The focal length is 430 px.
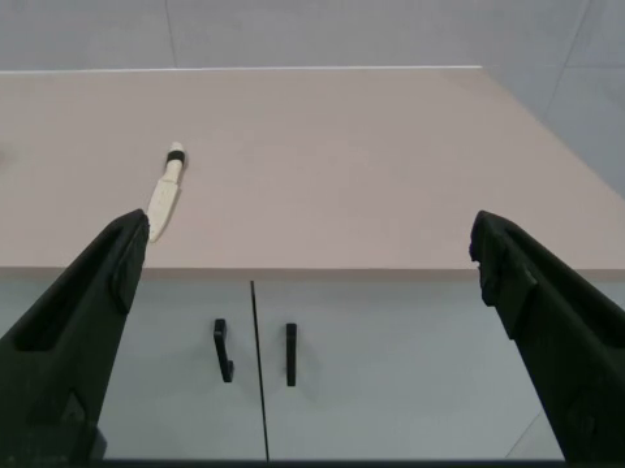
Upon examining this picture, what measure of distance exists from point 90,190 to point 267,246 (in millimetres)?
234

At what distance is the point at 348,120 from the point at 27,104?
51.2cm

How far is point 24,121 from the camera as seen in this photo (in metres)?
0.614

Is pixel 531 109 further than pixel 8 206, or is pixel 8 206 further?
pixel 531 109

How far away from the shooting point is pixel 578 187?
53.2cm

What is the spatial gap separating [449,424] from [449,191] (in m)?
0.395

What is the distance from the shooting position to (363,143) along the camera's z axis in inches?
22.96

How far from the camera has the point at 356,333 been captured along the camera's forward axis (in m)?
0.507

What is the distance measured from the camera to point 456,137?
0.602 m

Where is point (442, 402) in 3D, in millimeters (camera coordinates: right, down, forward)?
(186, 245, 635)

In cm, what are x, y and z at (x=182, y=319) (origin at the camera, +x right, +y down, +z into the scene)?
(-14.9, 9.7, 47.8)

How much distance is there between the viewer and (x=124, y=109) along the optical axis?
64.0 cm

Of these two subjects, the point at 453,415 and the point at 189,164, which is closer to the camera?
the point at 189,164

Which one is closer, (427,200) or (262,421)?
(427,200)

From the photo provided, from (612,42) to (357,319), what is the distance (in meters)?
0.827

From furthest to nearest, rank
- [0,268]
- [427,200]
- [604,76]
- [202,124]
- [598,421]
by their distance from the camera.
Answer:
[604,76]
[202,124]
[427,200]
[0,268]
[598,421]

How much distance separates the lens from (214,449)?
0.733 m

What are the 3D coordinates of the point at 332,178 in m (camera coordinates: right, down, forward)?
(0.022, -0.066, 0.519)

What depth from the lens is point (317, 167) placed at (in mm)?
537

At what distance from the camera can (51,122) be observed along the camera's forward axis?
2.005 feet

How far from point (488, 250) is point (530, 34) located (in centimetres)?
92.9

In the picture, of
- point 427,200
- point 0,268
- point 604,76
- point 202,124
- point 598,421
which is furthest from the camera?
point 604,76

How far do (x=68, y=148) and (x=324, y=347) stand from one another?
17.03 inches
